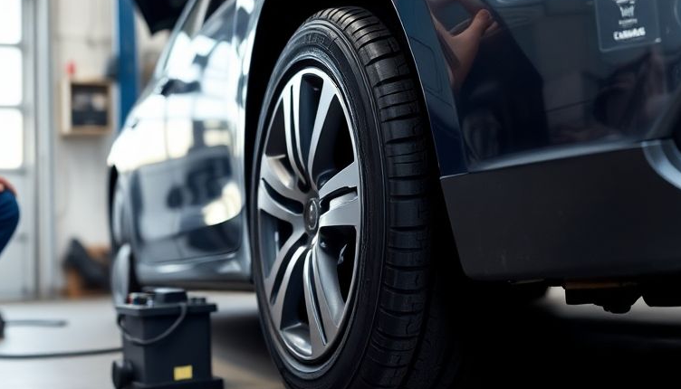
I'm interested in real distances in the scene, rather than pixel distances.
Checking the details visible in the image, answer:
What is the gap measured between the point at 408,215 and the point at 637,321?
6.30ft

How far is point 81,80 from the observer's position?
7949 mm

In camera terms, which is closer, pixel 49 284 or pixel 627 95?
pixel 627 95

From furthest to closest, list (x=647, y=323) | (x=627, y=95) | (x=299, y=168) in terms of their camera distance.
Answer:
(x=647, y=323) > (x=299, y=168) > (x=627, y=95)

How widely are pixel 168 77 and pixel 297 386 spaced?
54.0 inches

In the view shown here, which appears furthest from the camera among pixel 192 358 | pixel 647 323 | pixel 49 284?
pixel 49 284

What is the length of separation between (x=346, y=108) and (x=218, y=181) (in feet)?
2.57

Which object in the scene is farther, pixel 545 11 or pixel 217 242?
pixel 217 242

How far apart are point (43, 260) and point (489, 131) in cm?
744

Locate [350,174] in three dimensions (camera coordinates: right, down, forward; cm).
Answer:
(1, -3, 136)

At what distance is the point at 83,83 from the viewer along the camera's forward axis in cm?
796

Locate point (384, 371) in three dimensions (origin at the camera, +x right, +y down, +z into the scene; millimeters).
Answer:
(61, 245, 1313)

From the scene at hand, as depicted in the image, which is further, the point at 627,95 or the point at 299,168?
the point at 299,168

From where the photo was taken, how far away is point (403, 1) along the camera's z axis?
1255mm

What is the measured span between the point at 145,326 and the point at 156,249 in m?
0.82

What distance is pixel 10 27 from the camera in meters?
8.14

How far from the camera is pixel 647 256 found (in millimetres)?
1015

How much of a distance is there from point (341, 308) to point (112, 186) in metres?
2.45

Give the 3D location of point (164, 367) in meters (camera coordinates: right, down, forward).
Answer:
(-0.36, 0.35, 1.91)

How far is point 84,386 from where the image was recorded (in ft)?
6.95

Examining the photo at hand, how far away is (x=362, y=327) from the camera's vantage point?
4.28 ft

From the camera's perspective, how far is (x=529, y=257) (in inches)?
44.2

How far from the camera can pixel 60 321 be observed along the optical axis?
14.7ft
